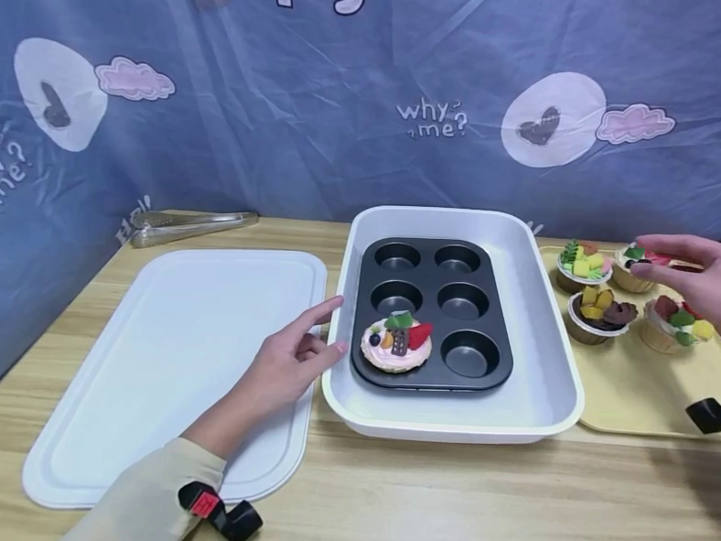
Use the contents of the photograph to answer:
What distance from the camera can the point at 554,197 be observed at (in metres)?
0.577

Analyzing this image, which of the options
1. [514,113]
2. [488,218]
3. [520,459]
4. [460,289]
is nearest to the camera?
[520,459]

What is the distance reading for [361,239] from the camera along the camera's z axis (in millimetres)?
592

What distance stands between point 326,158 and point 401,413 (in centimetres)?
38.0

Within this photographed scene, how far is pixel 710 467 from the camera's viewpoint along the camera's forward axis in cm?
39.7

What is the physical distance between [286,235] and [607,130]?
1.547 ft

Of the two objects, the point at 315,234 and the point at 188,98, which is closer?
the point at 188,98

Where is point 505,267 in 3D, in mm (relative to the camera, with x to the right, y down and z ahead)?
(209, -4, 594)

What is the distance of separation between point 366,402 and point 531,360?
7.84 inches

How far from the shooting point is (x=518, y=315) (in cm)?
53.6

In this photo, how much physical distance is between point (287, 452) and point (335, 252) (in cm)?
31.0

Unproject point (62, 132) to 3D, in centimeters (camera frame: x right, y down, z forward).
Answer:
(-33.6, -17.4, 51.0)

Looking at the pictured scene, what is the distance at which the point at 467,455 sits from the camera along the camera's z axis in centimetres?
41.9

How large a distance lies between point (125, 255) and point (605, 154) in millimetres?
671

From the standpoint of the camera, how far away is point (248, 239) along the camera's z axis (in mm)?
656

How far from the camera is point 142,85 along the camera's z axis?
53.6cm

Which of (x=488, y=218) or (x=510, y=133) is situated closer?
(x=510, y=133)

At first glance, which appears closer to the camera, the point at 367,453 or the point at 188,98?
the point at 367,453

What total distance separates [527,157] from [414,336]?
0.299m

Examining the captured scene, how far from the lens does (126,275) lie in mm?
607

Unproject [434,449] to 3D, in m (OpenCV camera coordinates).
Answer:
(0.075, 0.198, 0.426)

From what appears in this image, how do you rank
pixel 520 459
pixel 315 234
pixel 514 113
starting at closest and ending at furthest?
pixel 520 459 → pixel 514 113 → pixel 315 234

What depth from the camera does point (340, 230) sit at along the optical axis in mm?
677
